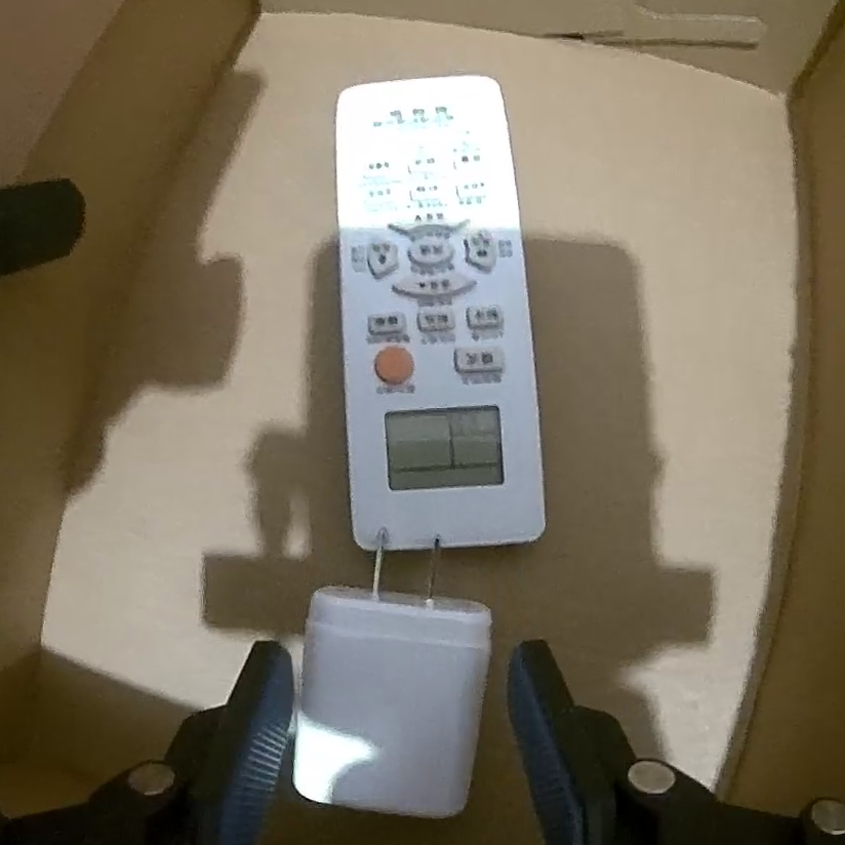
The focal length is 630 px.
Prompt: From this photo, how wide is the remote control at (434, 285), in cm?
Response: 4.6 cm

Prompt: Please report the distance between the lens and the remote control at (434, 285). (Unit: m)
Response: 0.149 m

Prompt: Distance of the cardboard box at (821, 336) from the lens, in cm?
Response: 15.1 cm

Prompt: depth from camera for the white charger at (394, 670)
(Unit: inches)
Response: 5.2 in

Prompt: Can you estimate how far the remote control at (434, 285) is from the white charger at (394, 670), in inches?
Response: 3.6 in

